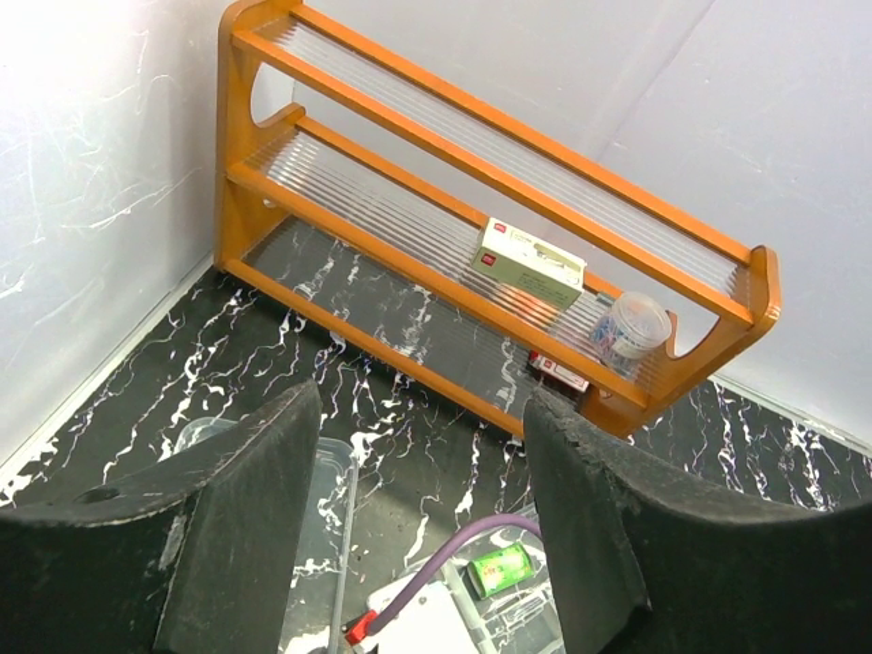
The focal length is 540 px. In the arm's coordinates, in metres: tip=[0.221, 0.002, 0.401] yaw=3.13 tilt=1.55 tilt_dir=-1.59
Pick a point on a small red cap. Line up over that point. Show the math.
Small red cap: at (356, 634)
Where the gripper would land: (275, 632)
Gap right in the picture ≈ 0.034 m
Gap up in the picture ≈ -0.025 m
Picture right, in the arm's axes = (cos(yaw), sin(yaw)) = (cos(3.13), sin(3.13)) = (-1.000, 0.012)
Picture up, in the arm's axes = (-sin(yaw), cos(yaw)) = (-0.012, -1.000)
Move = gap right · picture right + gap up · picture up = 0.034 · (-1.000, 0.012) + (-0.025) · (-0.012, -1.000) = (-0.034, 0.025) m
Target = tip + move = (0.221, 0.002) + (-0.034, 0.025) = (0.187, 0.027) m
Distance to move = √((-0.034)² + 0.025²) = 0.042 m
Lined up before the move (within 0.02 m)? 0.042 ≥ 0.02, so no
